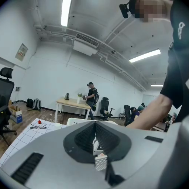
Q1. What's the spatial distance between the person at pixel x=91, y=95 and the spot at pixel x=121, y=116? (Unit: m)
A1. 2.97 metres

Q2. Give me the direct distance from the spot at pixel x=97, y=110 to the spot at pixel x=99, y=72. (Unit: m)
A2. 1.94 metres

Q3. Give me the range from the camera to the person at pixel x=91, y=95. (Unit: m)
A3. 1.89 metres

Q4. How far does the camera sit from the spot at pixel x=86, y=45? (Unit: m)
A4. 1.69 metres

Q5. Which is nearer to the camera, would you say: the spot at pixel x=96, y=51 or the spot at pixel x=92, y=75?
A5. The spot at pixel x=96, y=51

